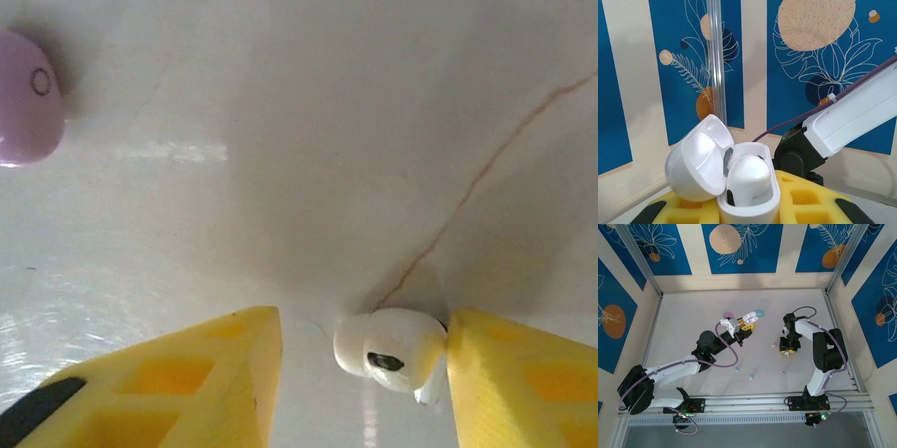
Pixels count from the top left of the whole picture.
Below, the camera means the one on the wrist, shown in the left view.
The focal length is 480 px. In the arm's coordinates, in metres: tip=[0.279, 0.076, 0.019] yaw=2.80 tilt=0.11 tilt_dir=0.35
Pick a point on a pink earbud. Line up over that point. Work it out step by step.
Pink earbud: at (11, 100)
Going straight down, the gripper lands at: (366, 314)
Offset right in the picture ≈ -0.052 m
Offset up in the picture ≈ 0.048 m
Picture right, in the arm's axes = (cos(yaw), sin(yaw)) = (cos(2.80), sin(2.80)) = (-0.942, 0.335)
Picture up, in the arm's axes = (-sin(yaw), cos(yaw)) = (-0.335, -0.942)
Move = offset right × picture right + offset up × picture up = -0.052 × (-0.942, 0.335) + 0.048 × (-0.335, -0.942) = (0.033, -0.063) m
New position = tip + move = (0.279, 0.076) + (0.033, -0.063) = (0.312, 0.013) m
Distance to move = √(0.033² + (-0.063)²) = 0.071 m
Lined up before moving (within 0.02 m)? 0.071 ≥ 0.02, so no
